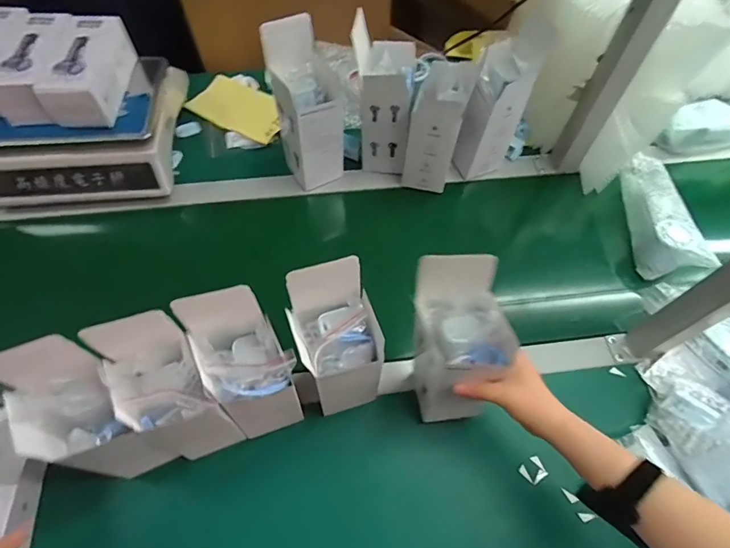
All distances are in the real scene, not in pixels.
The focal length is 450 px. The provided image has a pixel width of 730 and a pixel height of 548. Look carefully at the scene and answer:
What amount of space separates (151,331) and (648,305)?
25.41 inches

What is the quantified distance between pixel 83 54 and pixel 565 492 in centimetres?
85.5

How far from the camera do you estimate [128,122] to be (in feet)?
2.204

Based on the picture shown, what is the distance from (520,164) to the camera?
78.4cm

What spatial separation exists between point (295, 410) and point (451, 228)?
1.760 feet

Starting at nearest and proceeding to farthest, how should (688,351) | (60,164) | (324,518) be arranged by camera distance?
(324,518) → (688,351) → (60,164)

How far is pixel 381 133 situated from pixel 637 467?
543mm

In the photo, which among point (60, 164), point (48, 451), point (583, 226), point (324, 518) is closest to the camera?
point (48, 451)

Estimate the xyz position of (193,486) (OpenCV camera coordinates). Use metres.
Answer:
(-0.201, 0.248, 0.520)

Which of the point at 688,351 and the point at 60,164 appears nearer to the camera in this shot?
the point at 688,351

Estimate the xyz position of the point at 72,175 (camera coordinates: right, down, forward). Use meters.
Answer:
(-0.449, -0.152, 0.684)

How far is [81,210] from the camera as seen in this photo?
72.2 centimetres

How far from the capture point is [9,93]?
0.604 metres

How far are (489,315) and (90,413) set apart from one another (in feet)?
1.279

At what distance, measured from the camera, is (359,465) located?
54.9 cm

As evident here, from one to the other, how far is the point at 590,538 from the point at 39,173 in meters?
0.898

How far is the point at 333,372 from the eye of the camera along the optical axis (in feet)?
1.497

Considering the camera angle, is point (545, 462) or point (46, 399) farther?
point (545, 462)

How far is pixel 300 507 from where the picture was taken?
0.524 meters

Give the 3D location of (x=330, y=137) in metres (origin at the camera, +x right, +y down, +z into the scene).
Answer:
(-0.053, -0.211, 0.686)

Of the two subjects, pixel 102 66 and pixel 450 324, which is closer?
pixel 450 324

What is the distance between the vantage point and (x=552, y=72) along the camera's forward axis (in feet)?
2.307

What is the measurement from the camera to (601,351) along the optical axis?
24.65 inches
